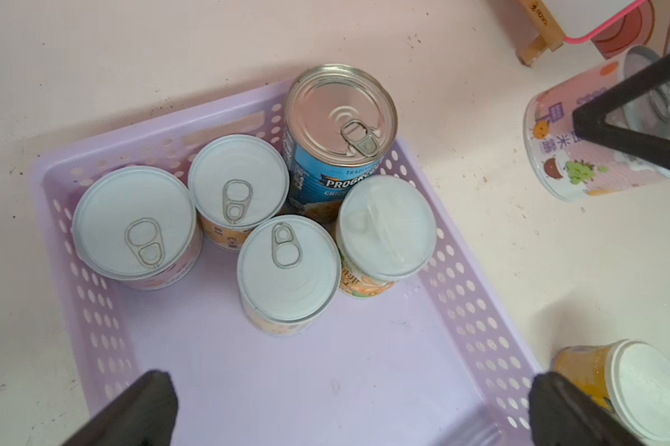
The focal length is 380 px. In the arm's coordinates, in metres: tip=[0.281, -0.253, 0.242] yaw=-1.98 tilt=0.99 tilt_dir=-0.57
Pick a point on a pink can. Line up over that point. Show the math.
Pink can: pixel (581, 169)
Where the gripper would land: (278, 398)
Gap right in the image ≈ 0.163 m
Gap up in the image ≈ 0.117 m
Image right, in the arm's axes = (cos(yaw), sin(yaw)) = (cos(-1.98), sin(-1.98)) = (-0.398, -0.917)
Image up, in the arm's axes = (-sin(yaw), cos(yaw)) = (0.917, -0.398)
Move = gap right × image right + gap up × image up = 0.163 × (-0.398, -0.917) + 0.117 × (0.917, -0.398) = (0.042, -0.196) m
Target = tip + move = (0.281, -0.253) + (0.042, -0.196) = (0.323, -0.449) m
Length of the move = √(0.042² + (-0.196)²) = 0.200 m
Lined up to begin with (within 0.02 m)? 0.200 ≥ 0.02, so no
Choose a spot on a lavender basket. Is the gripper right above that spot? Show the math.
Lavender basket: pixel (366, 418)
Where the gripper would land: (278, 398)
Gap right in the image ≈ 0.069 m
Gap up in the image ≈ -0.014 m
Image right, in the arm's axes = (cos(yaw), sin(yaw)) = (cos(-1.98), sin(-1.98)) = (-0.398, -0.917)
Image up, in the arm's axes = (-sin(yaw), cos(yaw)) = (0.917, -0.398)
Move = gap right × image right + gap up × image up = 0.069 × (-0.398, -0.917) + (-0.014) × (0.917, -0.398) = (-0.040, -0.058) m
Target = tip + move = (0.281, -0.253) + (-0.040, -0.058) = (0.241, -0.311) m
Length of the move = √((-0.040)² + (-0.058)²) = 0.070 m
Lined up (within 0.02 m)? 0.070 ≥ 0.02, so no
